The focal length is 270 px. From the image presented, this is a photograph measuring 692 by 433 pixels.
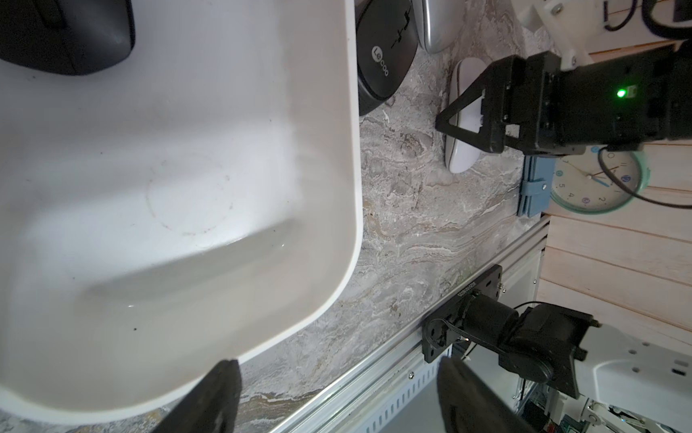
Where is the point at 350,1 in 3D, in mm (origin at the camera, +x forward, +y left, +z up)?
(125, -2, 94)

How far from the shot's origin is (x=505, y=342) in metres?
0.35

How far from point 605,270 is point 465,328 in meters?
0.38

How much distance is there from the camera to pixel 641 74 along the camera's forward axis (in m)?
0.17

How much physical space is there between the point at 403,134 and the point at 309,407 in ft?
0.89

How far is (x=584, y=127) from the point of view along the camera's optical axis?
198 millimetres

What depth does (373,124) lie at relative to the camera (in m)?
0.24

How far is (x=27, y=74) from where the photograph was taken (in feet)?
0.36

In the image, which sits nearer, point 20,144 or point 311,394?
point 20,144

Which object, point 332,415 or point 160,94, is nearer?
point 160,94

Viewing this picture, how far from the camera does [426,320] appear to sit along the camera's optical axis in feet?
1.22

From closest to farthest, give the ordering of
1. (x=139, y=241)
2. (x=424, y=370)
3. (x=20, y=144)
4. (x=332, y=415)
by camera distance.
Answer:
(x=20, y=144) < (x=139, y=241) < (x=332, y=415) < (x=424, y=370)

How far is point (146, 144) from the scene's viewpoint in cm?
14.1

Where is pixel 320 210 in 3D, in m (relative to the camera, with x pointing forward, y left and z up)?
(0.185, 0.018, 0.004)

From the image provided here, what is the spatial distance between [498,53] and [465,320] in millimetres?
329

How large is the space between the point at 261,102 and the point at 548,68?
0.671ft

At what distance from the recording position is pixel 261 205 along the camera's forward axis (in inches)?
7.41
